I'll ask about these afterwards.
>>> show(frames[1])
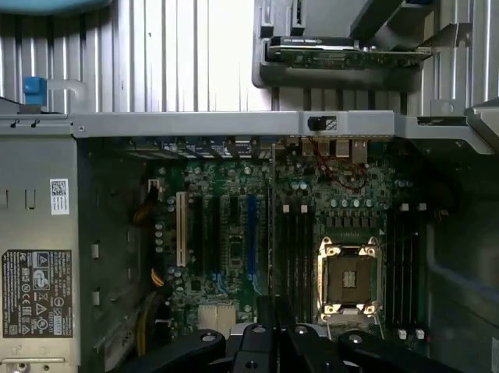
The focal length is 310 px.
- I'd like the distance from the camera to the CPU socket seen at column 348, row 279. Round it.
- 37 centimetres
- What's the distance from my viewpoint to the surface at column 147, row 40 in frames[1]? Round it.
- 38 centimetres
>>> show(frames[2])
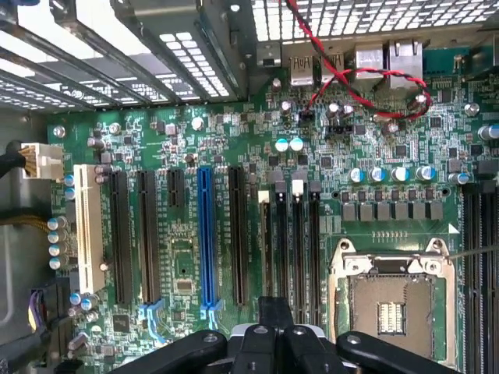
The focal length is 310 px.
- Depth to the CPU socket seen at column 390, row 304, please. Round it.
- 20 centimetres
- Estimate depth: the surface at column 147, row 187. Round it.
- 20 centimetres
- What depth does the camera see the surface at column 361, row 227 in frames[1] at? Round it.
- 37 centimetres
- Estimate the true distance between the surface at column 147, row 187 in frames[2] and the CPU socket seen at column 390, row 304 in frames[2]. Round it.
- 17 centimetres
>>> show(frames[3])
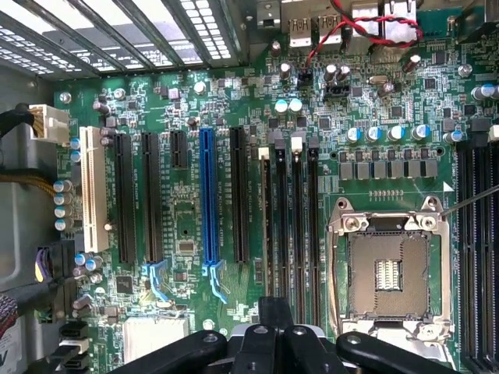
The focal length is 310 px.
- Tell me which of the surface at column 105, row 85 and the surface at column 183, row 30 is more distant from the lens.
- The surface at column 105, row 85
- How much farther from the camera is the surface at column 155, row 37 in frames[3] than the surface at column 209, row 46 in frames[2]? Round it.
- 5 centimetres
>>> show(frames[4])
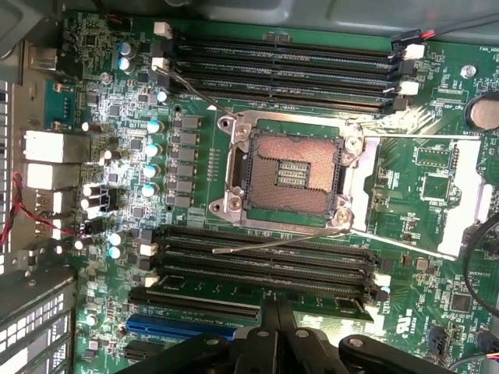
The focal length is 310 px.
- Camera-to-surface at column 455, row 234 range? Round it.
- 15 centimetres
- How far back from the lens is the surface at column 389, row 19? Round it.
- 17 centimetres
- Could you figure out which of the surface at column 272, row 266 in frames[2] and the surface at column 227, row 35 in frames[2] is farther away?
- The surface at column 272, row 266 in frames[2]
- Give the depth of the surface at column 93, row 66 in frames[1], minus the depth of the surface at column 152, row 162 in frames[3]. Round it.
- 17 centimetres
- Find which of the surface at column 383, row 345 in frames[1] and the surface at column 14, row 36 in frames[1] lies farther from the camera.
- The surface at column 14, row 36 in frames[1]
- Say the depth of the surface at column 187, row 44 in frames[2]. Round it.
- 12 centimetres
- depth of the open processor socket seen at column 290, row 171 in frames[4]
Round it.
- 20 centimetres
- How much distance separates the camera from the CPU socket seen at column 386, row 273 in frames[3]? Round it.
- 20 centimetres
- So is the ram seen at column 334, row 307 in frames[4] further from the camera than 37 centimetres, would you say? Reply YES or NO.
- NO
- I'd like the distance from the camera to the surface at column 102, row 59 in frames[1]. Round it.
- 38 centimetres
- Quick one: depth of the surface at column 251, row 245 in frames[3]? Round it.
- 21 centimetres
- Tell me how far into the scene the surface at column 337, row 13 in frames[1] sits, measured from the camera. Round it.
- 37 centimetres
